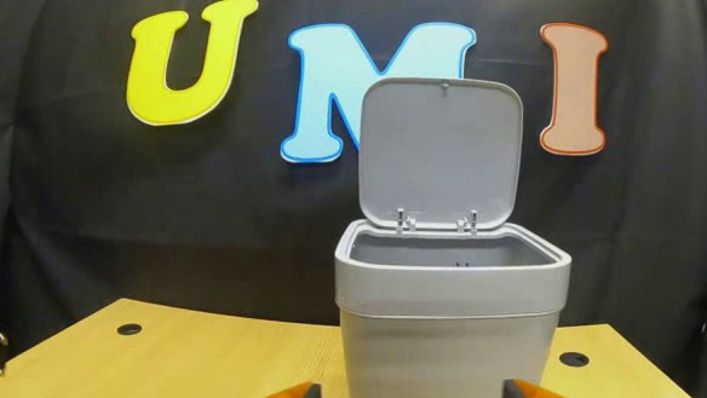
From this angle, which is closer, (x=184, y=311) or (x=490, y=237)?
(x=490, y=237)

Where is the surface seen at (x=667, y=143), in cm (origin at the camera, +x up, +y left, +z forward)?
(14.8, -63.7, 58.9)

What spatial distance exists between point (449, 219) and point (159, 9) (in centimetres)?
79.8

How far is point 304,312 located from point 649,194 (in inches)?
30.17

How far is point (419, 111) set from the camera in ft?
1.38

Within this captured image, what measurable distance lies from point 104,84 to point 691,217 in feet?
4.36

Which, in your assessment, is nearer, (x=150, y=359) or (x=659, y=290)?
(x=150, y=359)

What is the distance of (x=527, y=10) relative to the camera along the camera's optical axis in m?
0.60

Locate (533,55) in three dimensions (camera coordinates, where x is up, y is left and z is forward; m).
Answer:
(0.312, -0.320, 0.610)

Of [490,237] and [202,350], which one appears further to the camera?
[202,350]

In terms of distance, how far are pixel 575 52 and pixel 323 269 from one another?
0.68 metres

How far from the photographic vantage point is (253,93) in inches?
26.87

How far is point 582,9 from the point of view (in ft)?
1.92

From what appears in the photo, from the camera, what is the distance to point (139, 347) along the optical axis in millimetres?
571

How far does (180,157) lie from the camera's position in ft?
2.34

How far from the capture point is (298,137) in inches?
26.44

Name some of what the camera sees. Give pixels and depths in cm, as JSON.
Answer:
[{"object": "open bin", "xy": [449, 358], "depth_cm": 27.8}]

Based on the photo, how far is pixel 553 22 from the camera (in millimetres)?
597
